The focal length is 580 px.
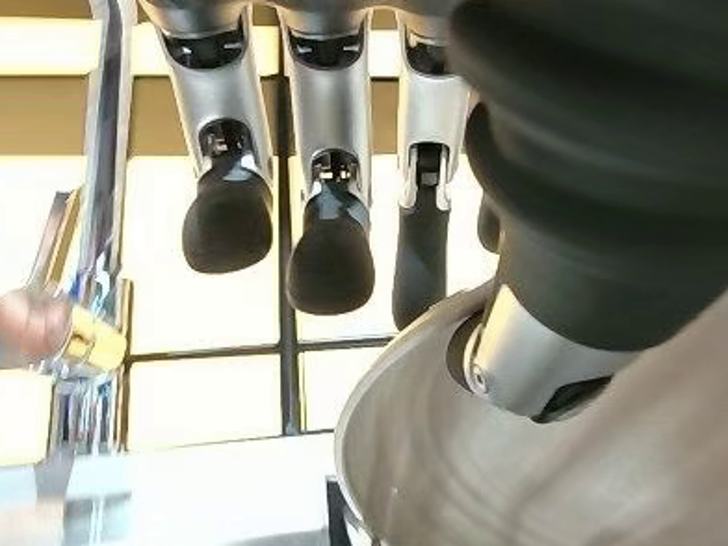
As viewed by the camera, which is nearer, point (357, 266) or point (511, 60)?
point (511, 60)

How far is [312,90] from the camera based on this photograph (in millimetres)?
150

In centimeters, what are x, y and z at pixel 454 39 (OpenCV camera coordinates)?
(0.9, -2.4, 6.0)

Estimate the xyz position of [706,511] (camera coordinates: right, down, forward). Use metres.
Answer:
(0.103, 0.072, 0.173)

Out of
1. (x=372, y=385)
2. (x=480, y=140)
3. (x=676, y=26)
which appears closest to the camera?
(x=676, y=26)

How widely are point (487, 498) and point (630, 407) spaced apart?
0.05 meters

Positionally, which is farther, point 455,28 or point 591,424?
point 591,424

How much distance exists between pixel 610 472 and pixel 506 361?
105 millimetres

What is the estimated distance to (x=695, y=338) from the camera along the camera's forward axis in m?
0.14

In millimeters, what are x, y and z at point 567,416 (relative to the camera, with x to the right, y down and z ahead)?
(36, 26, 102)

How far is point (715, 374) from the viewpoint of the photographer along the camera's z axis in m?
0.15

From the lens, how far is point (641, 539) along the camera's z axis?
0.18 m

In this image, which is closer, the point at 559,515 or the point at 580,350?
the point at 580,350

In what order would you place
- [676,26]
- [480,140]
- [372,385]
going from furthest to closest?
[372,385]
[480,140]
[676,26]

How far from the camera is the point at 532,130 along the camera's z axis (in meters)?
0.06

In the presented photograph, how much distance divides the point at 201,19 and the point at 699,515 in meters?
0.19

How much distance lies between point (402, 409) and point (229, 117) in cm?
8.6

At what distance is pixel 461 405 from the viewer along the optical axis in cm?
15.7

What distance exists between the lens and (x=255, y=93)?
15.1cm

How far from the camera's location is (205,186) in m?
0.15

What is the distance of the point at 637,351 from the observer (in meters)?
0.08

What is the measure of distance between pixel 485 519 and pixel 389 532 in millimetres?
31

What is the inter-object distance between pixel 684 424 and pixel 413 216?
0.10 m
